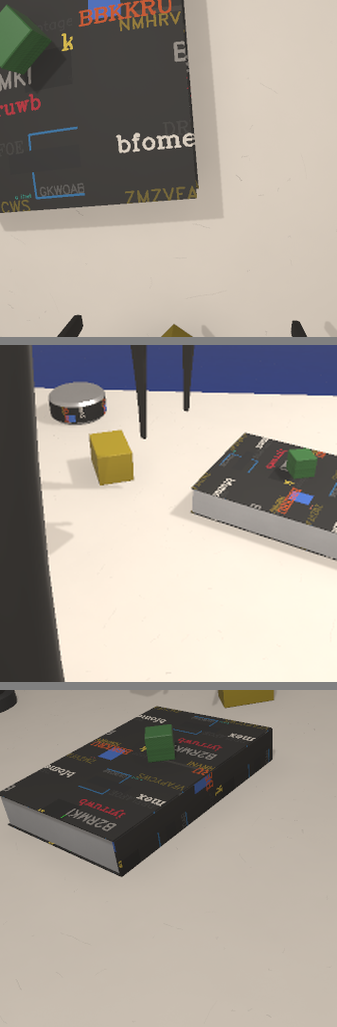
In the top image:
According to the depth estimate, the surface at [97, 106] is 17.8 centimetres from the camera.
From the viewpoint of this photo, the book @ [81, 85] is 17.8 centimetres away.
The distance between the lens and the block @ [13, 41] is 15.5 centimetres.
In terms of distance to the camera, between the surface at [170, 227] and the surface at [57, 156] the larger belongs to the surface at [170, 227].
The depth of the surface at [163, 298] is 22.0 centimetres.
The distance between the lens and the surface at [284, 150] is 20.2 centimetres.
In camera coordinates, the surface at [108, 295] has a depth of 22.5 centimetres.
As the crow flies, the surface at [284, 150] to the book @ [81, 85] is 12.5 centimetres.
